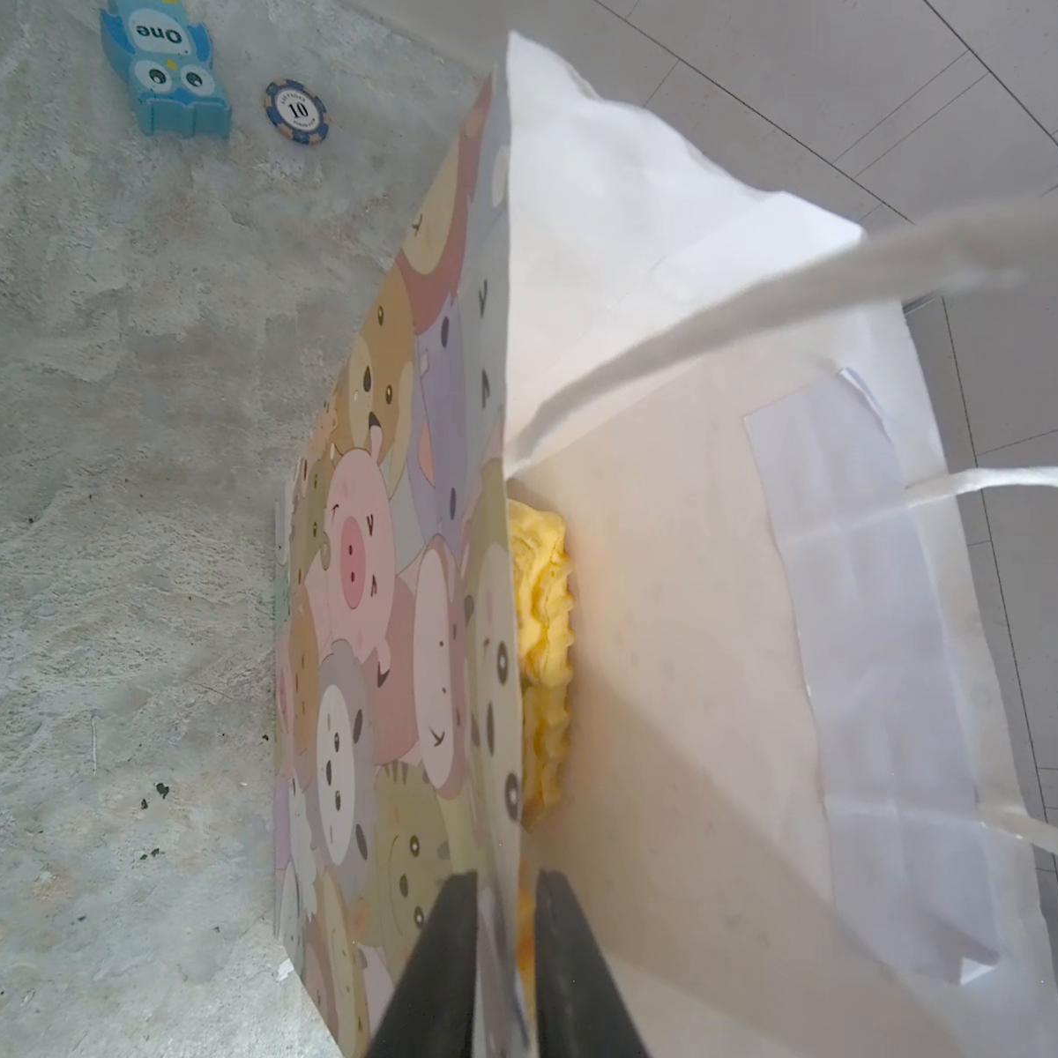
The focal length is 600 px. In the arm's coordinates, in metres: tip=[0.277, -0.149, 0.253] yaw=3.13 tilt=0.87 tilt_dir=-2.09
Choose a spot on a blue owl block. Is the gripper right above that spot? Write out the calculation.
Blue owl block: pixel (155, 49)
Spot straight below the gripper: (401, 846)
Offset right in the picture: about -0.094 m
Offset up in the picture: about 0.362 m
Picture right, in the arm's axes = (cos(yaw), sin(yaw)) = (cos(3.13), sin(3.13)) = (-1.000, 0.012)
Picture up, in the arm's axes = (-sin(yaw), cos(yaw)) = (-0.012, -1.000)
Move = offset right * picture right + offset up * picture up = -0.094 * (-1.000, 0.012) + 0.362 * (-0.012, -1.000) = (0.090, -0.363) m
Target = tip + move = (0.277, -0.149) + (0.090, -0.363) = (0.367, -0.512) m
Distance to move = sqrt(0.090^2 + (-0.363)^2) = 0.374 m
Lined up (within 0.02 m)? 0.374 >= 0.02, so no
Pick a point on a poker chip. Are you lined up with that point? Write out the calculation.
Poker chip: pixel (296, 112)
Spot straight below the gripper: (401, 846)
Offset right in the picture: about -0.020 m
Offset up in the picture: about 0.370 m
Picture right, in the arm's axes = (cos(yaw), sin(yaw)) = (cos(3.13), sin(3.13)) = (-1.000, 0.012)
Picture up, in the arm's axes = (-sin(yaw), cos(yaw)) = (-0.012, -1.000)
Move = offset right * picture right + offset up * picture up = -0.020 * (-1.000, 0.012) + 0.370 * (-0.012, -1.000) = (0.016, -0.370) m
Target = tip + move = (0.277, -0.149) + (0.016, -0.370) = (0.293, -0.519) m
Distance to move = sqrt(0.016^2 + (-0.370)^2) = 0.370 m
Lined up (within 0.02 m)? 0.370 >= 0.02, so no
